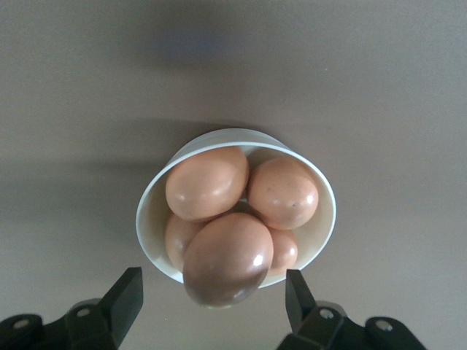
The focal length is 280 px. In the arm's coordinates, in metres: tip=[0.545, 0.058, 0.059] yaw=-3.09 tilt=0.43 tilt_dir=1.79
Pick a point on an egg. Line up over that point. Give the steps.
Egg: at (227, 258)
Spot straight below the gripper: (216, 278)
Gap right in the image: about 0.006 m
Gap up in the image: about 0.025 m
Image right, in the arm's axes = (cos(yaw), sin(yaw)) = (cos(-3.09), sin(-3.09)) = (-0.999, -0.052)
Image up, in the arm's axes = (-sin(yaw), cos(yaw)) = (0.052, -0.999)
Move = gap right * image right + gap up * image up = 0.006 * (-0.999, -0.052) + 0.025 * (0.052, -0.999) = (-0.005, -0.025) m
Goal = tip + move = (0.545, 0.058) + (-0.005, -0.025) = (0.540, 0.033) m
Distance to move = sqrt((-0.005)^2 + (-0.025)^2) = 0.025 m
Lined up before the move (within 0.02 m)? 0.025 >= 0.02, so no
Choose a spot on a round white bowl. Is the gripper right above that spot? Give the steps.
Round white bowl: at (149, 208)
Spot straight below the gripper: (216, 278)
Gap right in the image: about -0.036 m
Gap up in the image: about 0.035 m
Image right, in the arm's axes = (cos(yaw), sin(yaw)) = (cos(-3.09), sin(-3.09)) = (-0.999, -0.052)
Image up, in the arm's axes = (-sin(yaw), cos(yaw)) = (0.052, -0.999)
Move = gap right * image right + gap up * image up = -0.036 * (-0.999, -0.052) + 0.035 * (0.052, -0.999) = (0.038, -0.033) m
Goal = tip + move = (0.545, 0.058) + (0.038, -0.033) = (0.583, 0.025) m
Distance to move = sqrt(0.038^2 + (-0.033)^2) = 0.050 m
Lined up (within 0.02 m)? 0.050 >= 0.02, so no
